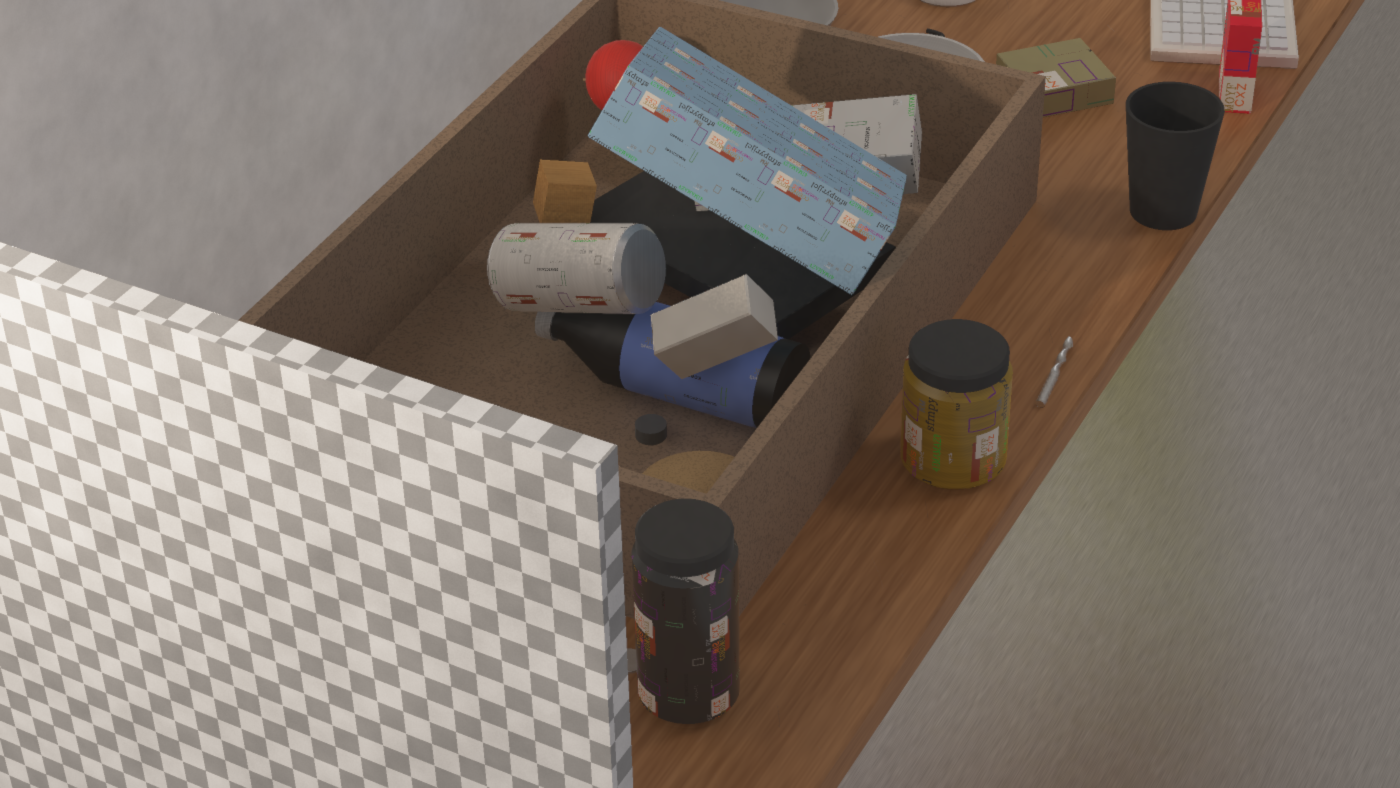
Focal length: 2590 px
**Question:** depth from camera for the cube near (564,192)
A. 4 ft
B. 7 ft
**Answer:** B

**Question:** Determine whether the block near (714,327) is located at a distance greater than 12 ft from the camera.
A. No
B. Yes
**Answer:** A

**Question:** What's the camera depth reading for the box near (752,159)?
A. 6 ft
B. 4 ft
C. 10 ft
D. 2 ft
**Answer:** A

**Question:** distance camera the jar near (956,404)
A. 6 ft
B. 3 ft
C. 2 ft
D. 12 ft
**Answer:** A

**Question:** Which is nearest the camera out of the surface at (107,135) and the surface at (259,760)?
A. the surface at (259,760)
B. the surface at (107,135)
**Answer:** A

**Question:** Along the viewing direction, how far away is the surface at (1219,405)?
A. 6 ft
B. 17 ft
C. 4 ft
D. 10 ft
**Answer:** D

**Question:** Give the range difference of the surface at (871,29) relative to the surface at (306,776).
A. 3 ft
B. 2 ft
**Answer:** A

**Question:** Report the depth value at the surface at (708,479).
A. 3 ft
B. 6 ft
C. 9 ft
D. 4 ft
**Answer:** B

